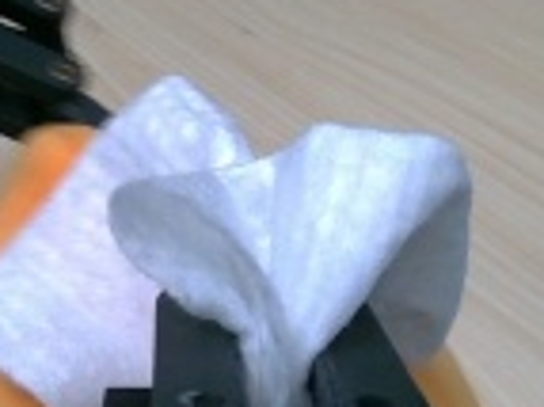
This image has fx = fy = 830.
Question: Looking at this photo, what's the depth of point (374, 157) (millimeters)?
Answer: 99

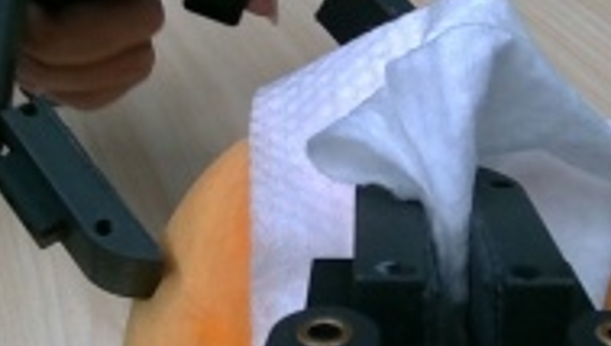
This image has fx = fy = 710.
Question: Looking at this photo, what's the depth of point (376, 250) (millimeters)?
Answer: 79

